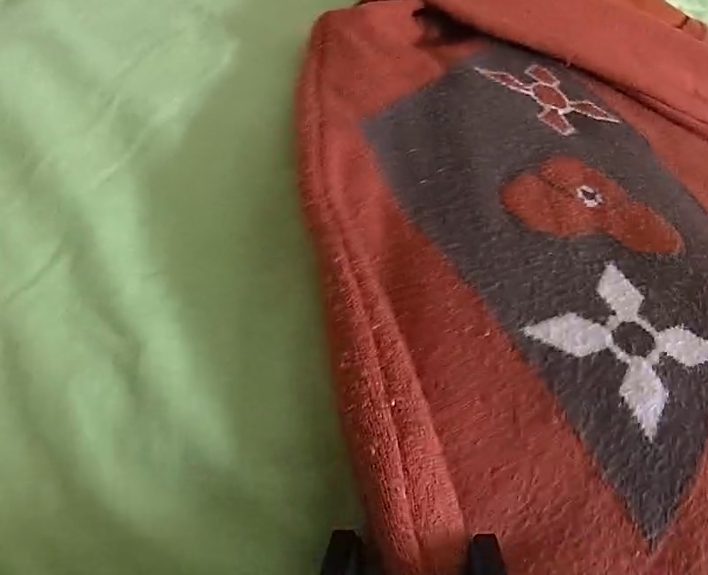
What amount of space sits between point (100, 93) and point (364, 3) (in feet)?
0.38

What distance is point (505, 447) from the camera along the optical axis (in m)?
0.12

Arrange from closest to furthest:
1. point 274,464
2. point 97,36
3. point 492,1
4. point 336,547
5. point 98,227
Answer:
point 336,547
point 274,464
point 98,227
point 97,36
point 492,1

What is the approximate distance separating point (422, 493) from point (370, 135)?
0.12 meters

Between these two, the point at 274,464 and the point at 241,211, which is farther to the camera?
the point at 241,211

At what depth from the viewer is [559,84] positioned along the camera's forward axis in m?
0.24

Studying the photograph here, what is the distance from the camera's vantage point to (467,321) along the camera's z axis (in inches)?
5.58

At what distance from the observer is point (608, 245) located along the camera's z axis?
0.17 m

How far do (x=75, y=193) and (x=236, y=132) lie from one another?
0.06 m

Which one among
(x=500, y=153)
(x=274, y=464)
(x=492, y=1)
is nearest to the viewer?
(x=274, y=464)

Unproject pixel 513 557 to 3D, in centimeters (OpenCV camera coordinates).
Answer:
(3.5, 5.8, 10.6)

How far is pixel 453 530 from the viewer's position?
0.345ft

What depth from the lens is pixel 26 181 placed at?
0.16 m

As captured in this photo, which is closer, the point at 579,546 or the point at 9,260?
the point at 579,546

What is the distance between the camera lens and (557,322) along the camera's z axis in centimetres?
14.6

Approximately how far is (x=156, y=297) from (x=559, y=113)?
0.18 m

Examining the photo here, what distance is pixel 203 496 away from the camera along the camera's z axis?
4.54 inches

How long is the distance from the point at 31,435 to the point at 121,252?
0.182 feet

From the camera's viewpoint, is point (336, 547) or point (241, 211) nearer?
point (336, 547)

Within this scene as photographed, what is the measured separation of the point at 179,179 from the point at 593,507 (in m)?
0.15

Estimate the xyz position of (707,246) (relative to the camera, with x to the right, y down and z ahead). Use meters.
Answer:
(0.137, -0.023, 0.185)

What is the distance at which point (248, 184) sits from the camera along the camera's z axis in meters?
0.17

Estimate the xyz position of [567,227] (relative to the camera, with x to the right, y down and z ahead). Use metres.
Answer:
(0.069, -0.022, 0.172)
